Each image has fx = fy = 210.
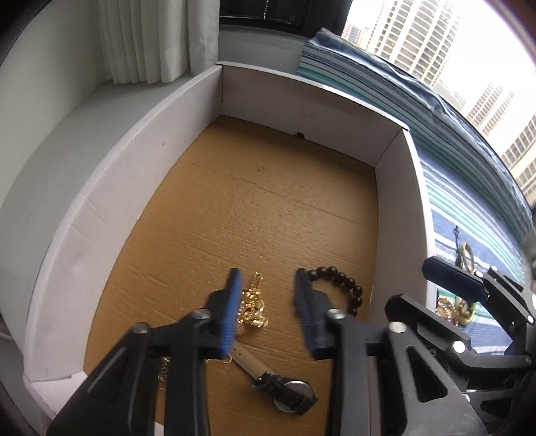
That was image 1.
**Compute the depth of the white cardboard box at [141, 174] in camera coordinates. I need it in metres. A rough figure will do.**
Maybe 0.19 meters.

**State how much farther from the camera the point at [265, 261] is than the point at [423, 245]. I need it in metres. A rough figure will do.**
Roughly 0.07 meters.

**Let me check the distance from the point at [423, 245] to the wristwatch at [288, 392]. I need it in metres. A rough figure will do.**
They're about 0.18 meters apart.

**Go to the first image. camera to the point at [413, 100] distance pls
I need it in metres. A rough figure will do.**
The point at [413, 100] sits about 0.33 meters away.

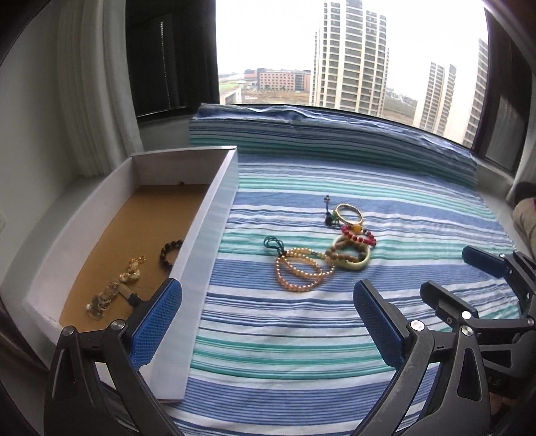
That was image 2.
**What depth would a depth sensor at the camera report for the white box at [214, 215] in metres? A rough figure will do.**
It's about 0.33 meters away.

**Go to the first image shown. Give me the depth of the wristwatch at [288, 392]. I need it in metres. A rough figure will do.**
0.14 meters or so.

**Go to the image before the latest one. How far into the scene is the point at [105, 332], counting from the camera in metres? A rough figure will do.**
It's about 0.15 meters away.

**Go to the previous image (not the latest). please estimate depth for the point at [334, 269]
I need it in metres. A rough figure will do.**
It's roughly 0.21 meters from the lens.

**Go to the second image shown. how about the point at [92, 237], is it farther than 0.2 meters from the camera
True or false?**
True

